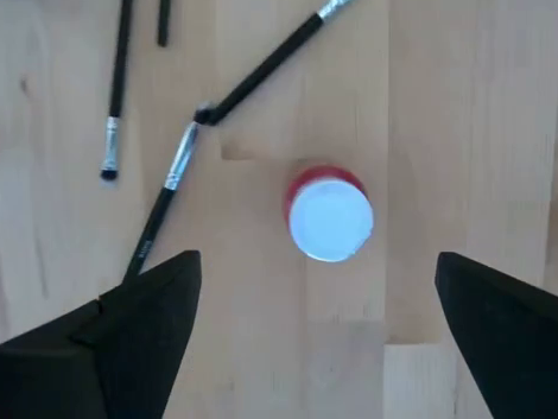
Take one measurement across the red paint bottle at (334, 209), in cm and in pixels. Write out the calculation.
True size: about 2.7 cm
Opposite edges: (289, 232), (366, 194)
Size in pixels = sqrt((366 - 289)^2 + (232 - 194)^2) = 86 px
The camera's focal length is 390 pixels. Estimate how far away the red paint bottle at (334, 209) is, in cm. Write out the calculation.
Depth = focal length * true size / size in pixels = 390 * 2.7 / 86 = 12.2 cm
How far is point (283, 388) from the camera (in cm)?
24.3
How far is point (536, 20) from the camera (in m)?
0.204
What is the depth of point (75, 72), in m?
0.216
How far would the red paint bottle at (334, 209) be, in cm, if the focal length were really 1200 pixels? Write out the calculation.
Depth = focal length * true size / size in pixels = 1200 * 2.7 / 86 = 37.7 cm
